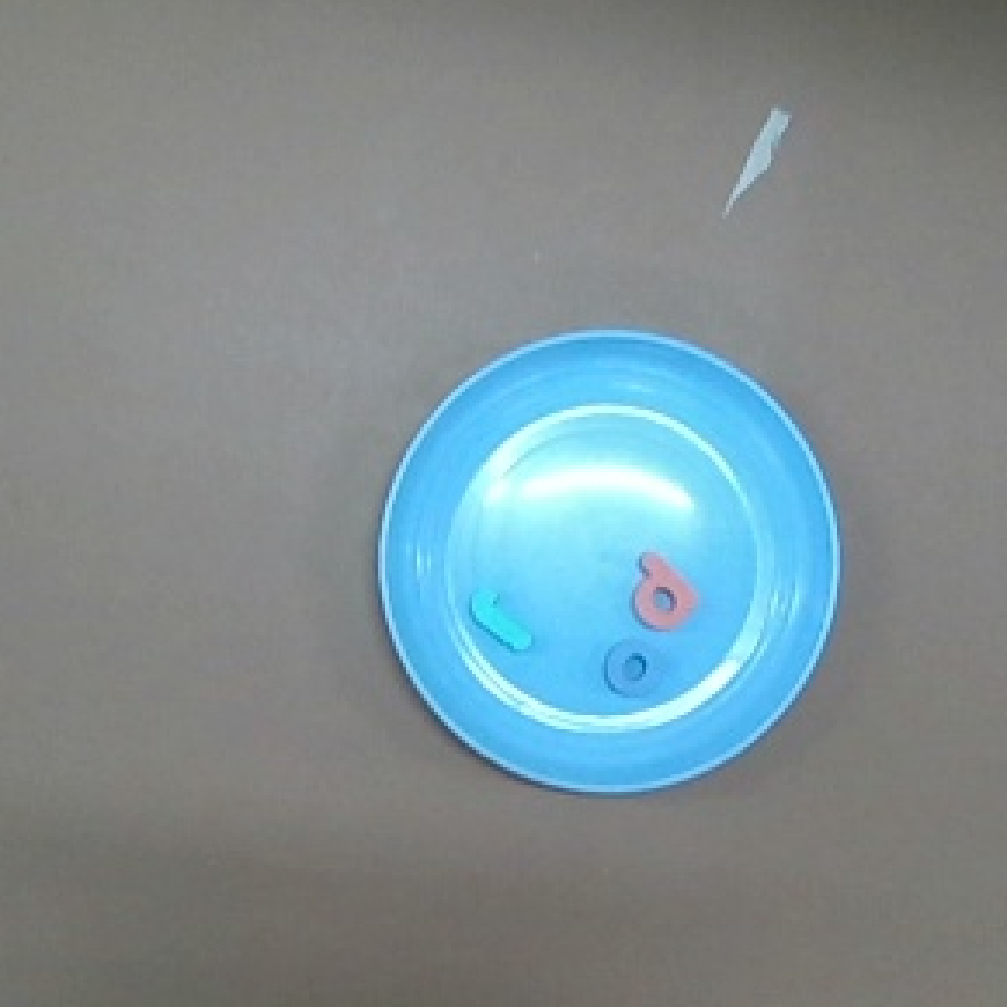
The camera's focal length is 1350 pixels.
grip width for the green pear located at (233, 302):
No green pear in view
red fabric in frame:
NO
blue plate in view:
YES
